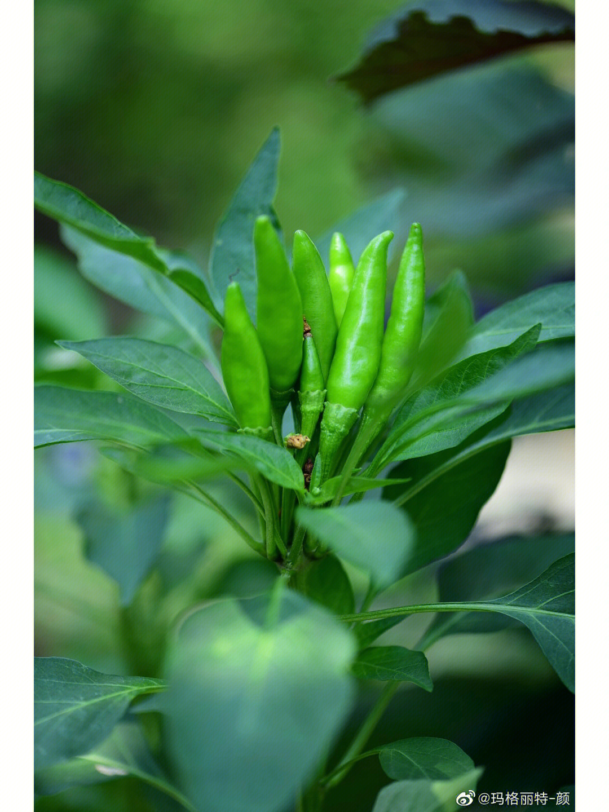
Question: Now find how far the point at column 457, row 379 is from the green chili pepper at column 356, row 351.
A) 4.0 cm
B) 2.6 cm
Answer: B)

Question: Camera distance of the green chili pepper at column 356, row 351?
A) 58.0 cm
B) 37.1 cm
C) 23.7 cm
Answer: C)

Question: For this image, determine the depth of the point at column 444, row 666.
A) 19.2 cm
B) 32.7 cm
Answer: B)

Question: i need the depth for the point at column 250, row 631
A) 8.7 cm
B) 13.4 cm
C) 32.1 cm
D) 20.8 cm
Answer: D)

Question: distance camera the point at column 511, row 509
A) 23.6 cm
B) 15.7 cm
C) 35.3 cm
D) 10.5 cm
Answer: C)

